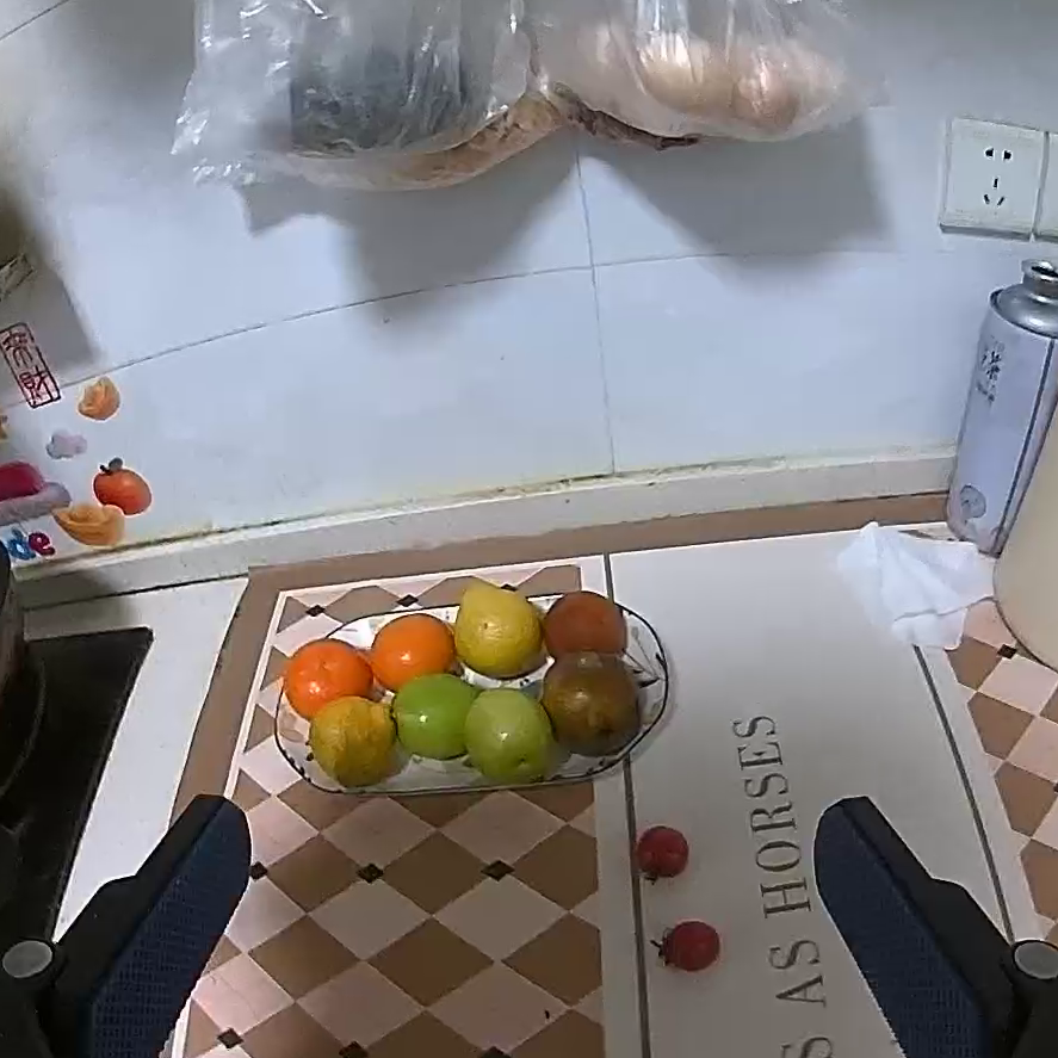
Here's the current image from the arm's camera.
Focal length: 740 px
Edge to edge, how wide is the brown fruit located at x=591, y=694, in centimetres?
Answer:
Best guess: 5.8 centimetres.
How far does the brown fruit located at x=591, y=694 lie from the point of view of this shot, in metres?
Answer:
Depth: 0.432 metres.
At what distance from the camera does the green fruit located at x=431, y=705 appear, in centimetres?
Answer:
It's roughly 45.3 centimetres from the lens.
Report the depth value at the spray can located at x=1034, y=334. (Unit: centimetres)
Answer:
It's roughly 40.1 centimetres from the lens.
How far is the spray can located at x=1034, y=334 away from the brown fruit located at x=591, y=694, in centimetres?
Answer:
Estimated: 39.5 centimetres.
